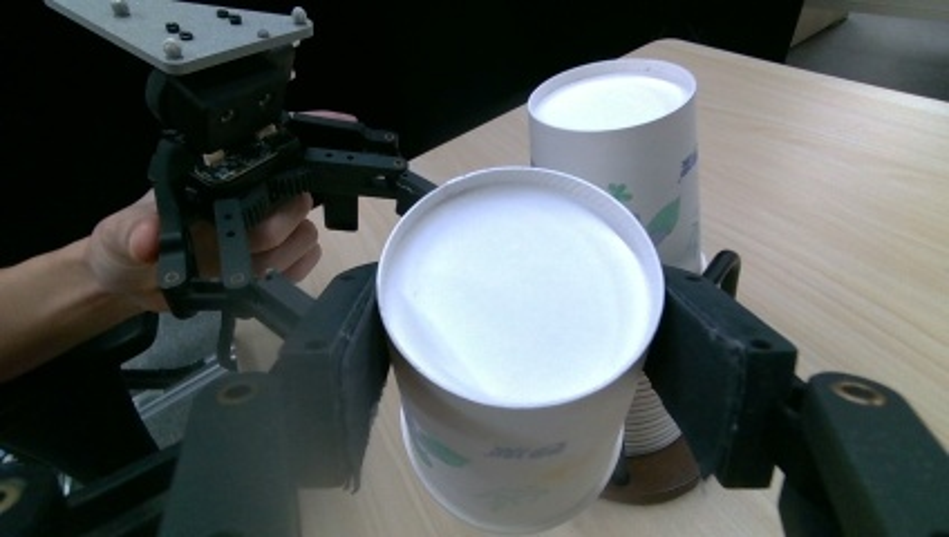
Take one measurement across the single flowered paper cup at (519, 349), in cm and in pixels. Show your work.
Physical size ≈ 4.5 cm
Edges: (379, 308), (636, 384)
Size in pixels = sqrt((636 - 379)^2 + (384 - 308)^2) = 268 px
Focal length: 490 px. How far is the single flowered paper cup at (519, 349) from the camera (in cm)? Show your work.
Distance = focal length * physical size / size in pixels = 490 * 4.5 / 268 = 8.2 cm
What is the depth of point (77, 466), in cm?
44.4
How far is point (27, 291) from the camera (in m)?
0.284
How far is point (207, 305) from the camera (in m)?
0.180
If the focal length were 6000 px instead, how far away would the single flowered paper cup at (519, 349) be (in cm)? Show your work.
Distance = focal length * physical size / size in pixels = 6000 * 4.5 / 268 = 100.7 cm
